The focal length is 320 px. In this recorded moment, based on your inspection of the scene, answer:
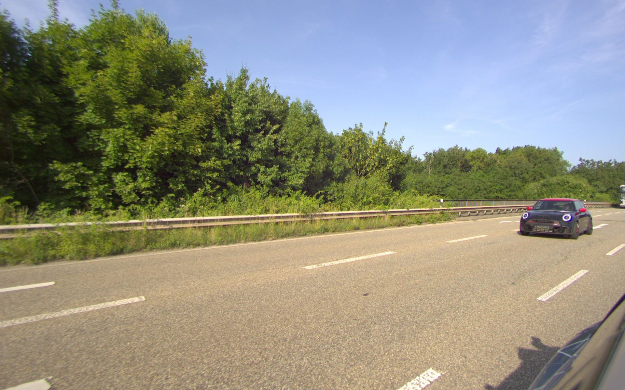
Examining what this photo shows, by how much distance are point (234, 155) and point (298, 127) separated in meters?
3.21

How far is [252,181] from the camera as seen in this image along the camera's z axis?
14.8 m

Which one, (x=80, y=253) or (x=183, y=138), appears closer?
(x=80, y=253)

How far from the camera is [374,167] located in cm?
1972

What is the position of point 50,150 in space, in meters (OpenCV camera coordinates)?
(-7.84, -1.19, 9.83)

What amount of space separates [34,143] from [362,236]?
1055 cm

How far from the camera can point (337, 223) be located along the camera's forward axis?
12803 mm

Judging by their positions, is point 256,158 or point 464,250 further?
point 256,158

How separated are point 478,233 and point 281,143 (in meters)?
9.76

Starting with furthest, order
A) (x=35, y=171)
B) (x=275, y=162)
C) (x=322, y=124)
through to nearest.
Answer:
(x=322, y=124) → (x=275, y=162) → (x=35, y=171)

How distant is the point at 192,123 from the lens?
11615mm

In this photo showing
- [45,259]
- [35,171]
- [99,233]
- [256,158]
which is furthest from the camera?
[256,158]

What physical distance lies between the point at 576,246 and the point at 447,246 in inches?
147

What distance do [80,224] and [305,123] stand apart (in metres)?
10.3

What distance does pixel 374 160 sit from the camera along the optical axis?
66.0 ft

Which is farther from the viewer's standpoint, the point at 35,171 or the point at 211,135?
the point at 211,135

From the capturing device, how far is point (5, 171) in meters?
10.3

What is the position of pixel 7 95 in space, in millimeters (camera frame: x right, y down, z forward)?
(-8279, -2541, 8898)

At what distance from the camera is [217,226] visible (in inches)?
389

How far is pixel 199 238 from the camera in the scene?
9167mm

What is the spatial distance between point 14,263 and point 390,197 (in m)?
16.1

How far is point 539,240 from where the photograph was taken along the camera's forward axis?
1040 centimetres

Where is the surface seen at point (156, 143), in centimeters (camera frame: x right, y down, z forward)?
(-499, -151, 1058)
